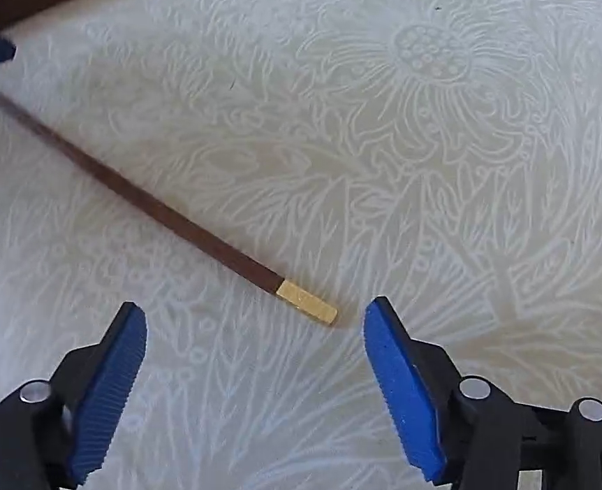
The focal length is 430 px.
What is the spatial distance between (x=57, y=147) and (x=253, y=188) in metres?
0.100

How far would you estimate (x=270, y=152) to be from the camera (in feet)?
0.599

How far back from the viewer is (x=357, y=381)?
0.490 feet

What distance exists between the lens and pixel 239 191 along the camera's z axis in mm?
175

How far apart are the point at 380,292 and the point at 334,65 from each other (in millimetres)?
117

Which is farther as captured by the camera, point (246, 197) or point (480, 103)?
point (480, 103)

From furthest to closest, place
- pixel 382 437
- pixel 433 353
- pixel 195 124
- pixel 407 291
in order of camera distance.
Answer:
pixel 195 124 → pixel 407 291 → pixel 382 437 → pixel 433 353

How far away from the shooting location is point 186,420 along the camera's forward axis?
0.141 metres

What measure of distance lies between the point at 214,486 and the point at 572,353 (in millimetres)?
151

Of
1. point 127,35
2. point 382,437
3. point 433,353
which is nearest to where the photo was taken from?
point 433,353

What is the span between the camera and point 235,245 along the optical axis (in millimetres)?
166

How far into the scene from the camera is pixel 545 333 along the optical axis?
157 millimetres

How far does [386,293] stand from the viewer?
0.162 metres

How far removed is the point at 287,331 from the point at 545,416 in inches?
3.83

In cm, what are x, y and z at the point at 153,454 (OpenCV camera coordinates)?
(-5.0, 7.7, 13.5)

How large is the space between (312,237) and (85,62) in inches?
6.31

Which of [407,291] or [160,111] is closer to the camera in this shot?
[407,291]

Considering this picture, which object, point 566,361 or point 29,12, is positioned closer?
point 566,361

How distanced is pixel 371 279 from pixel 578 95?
0.180 m

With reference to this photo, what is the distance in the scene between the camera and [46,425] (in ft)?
0.216

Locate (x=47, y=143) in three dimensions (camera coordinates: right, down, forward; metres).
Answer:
(-0.125, -0.048, 0.180)

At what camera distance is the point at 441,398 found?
8.0 cm

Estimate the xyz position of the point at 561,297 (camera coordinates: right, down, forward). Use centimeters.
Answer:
(11.5, 2.6, 16.3)
